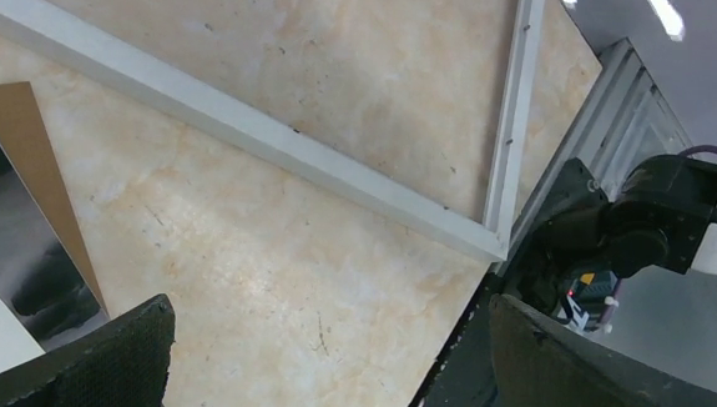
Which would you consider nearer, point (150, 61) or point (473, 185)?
point (150, 61)

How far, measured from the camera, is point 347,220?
412 millimetres

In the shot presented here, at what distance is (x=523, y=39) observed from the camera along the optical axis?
1.825 ft

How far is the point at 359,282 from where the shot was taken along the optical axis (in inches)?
16.10

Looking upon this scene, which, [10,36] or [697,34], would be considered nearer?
[10,36]

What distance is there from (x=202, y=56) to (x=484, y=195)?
27.3cm

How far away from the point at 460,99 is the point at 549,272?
18.2 cm

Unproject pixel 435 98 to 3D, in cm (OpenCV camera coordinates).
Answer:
(6.8, -9.3, 49.1)

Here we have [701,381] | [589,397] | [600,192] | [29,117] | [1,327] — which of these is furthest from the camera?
[701,381]

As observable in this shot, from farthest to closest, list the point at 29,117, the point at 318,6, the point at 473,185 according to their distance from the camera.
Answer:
the point at 473,185 → the point at 318,6 → the point at 29,117

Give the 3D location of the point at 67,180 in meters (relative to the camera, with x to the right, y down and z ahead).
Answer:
(-0.170, -0.014, 0.307)

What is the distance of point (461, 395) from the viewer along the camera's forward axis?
0.44 m

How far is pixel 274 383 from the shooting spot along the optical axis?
355 mm

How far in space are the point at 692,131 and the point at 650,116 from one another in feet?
0.28

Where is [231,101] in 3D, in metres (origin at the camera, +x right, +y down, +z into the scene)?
(-0.083, -0.065, 0.351)

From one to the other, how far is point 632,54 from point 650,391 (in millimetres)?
712

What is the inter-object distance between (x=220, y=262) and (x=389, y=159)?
6.67 inches

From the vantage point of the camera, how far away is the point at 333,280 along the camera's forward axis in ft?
1.30

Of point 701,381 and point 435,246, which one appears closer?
point 435,246

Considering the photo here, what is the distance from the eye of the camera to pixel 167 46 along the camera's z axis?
35.8 centimetres

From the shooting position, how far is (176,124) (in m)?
0.35

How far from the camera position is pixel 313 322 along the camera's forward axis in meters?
0.38

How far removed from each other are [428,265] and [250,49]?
0.720ft
